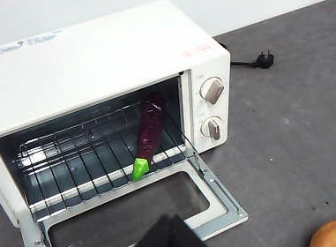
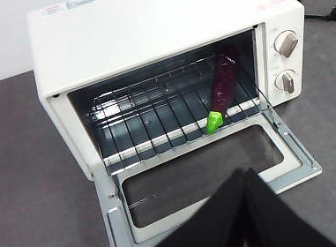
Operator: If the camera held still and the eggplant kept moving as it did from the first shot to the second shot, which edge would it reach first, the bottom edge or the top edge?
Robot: the top edge
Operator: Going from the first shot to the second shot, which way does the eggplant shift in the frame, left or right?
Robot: right
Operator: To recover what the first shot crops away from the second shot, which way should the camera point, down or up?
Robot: down
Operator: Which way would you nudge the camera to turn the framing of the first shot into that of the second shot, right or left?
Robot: left
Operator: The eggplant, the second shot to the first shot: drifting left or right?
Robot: left
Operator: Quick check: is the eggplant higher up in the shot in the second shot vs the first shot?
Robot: yes
